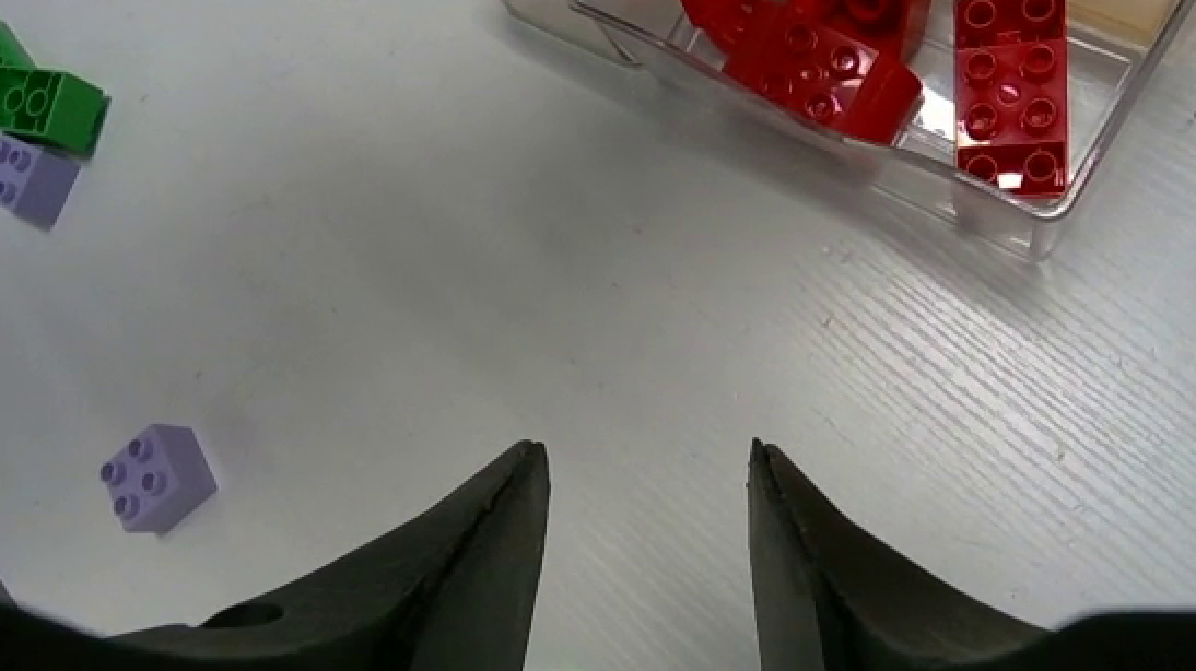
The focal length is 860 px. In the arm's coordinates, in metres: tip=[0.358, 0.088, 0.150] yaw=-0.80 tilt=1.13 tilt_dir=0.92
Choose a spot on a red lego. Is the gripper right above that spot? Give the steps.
Red lego: pixel (829, 77)
Where the gripper would land: (786, 508)
Error right in the image ≈ 0.022 m
Error up in the image ≈ 0.129 m
Image right, in the arm's axes = (cos(yaw), sin(yaw)) = (cos(-0.80), sin(-0.80)) = (0.697, -0.717)
Image up, in the arm's axes = (-sin(yaw), cos(yaw)) = (0.717, 0.697)
Move = error right * image right + error up * image up = 0.022 * (0.697, -0.717) + 0.129 * (0.717, 0.697) = (0.108, 0.074) m
Target = tip + move = (0.358, 0.088) + (0.108, 0.074) = (0.466, 0.162) m
Distance to move = sqrt(0.108^2 + 0.074^2) = 0.131 m
Lined up (within 0.02 m)? 0.131 >= 0.02, so no
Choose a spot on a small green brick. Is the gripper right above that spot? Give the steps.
Small green brick: pixel (42, 106)
Where the gripper would land: (786, 508)
Error right in the image ≈ -0.346 m
Error up in the image ≈ 0.189 m
Image right, in the arm's axes = (cos(yaw), sin(yaw)) = (cos(-0.80), sin(-0.80)) = (0.697, -0.717)
Image up, in the arm's axes = (-sin(yaw), cos(yaw)) = (0.717, 0.697)
Move = error right * image right + error up * image up = -0.346 * (0.697, -0.717) + 0.189 * (0.717, 0.697) = (-0.106, 0.380) m
Target = tip + move = (0.358, 0.088) + (-0.106, 0.380) = (0.252, 0.468) m
Distance to move = sqrt((-0.106)^2 + 0.380^2) = 0.395 m
Lined up (within 0.02 m)? 0.395 >= 0.02, so no
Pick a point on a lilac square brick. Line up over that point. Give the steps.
Lilac square brick: pixel (160, 477)
Where the gripper would land: (786, 508)
Error right in the image ≈ -0.243 m
Error up in the image ≈ 0.012 m
Image right, in the arm's axes = (cos(yaw), sin(yaw)) = (cos(-0.80), sin(-0.80)) = (0.697, -0.717)
Image up, in the arm's axes = (-sin(yaw), cos(yaw)) = (0.717, 0.697)
Move = error right * image right + error up * image up = -0.243 * (0.697, -0.717) + 0.012 * (0.717, 0.697) = (-0.161, 0.183) m
Target = tip + move = (0.358, 0.088) + (-0.161, 0.183) = (0.197, 0.271) m
Distance to move = sqrt((-0.161)^2 + 0.183^2) = 0.244 m
Lined up to begin with (within 0.02 m)? 0.244 >= 0.02, so no
